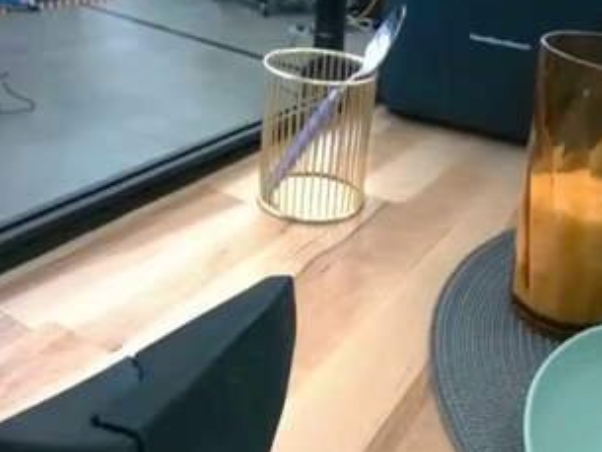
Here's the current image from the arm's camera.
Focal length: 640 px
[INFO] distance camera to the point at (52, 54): 370.7 cm
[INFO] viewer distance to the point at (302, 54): 46.7 cm
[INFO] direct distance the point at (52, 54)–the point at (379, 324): 375.4 cm
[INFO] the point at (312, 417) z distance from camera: 30.0 cm
